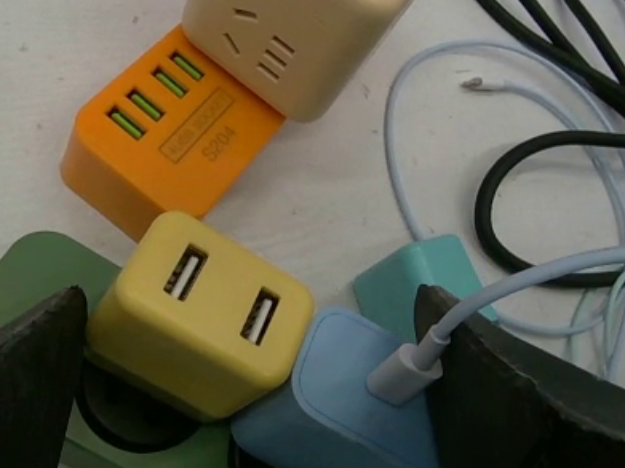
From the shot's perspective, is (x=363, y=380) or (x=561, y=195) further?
(x=561, y=195)

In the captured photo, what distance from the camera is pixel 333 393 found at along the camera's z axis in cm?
13.2

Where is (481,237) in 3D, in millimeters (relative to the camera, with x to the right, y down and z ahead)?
(71, 1, 264)

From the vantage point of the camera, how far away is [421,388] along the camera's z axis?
131 millimetres

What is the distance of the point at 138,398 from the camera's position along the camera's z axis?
0.495 ft

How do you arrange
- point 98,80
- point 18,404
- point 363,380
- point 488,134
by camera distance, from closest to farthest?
1. point 18,404
2. point 363,380
3. point 98,80
4. point 488,134

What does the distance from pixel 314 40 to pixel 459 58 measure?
0.516 ft

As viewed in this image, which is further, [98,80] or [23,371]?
[98,80]

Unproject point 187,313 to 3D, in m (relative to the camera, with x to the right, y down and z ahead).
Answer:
(-0.025, 0.016, 0.124)

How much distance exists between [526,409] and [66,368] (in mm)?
93

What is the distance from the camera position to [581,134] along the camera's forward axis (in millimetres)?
291

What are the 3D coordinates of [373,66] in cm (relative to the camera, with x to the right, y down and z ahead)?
(2.7, -7.6, 28.1)

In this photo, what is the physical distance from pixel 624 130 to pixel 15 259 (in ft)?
1.037

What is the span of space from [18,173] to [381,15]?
0.123 m

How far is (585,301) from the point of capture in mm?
281

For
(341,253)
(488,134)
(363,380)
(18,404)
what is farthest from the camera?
(488,134)

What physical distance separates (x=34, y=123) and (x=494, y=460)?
0.567ft

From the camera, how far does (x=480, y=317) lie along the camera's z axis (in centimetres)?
12.5

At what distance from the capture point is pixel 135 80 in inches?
7.46

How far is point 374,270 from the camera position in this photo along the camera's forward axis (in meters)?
0.216

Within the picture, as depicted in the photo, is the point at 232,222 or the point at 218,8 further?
the point at 232,222

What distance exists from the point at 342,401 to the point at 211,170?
0.288 ft

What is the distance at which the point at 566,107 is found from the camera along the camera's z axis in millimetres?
330
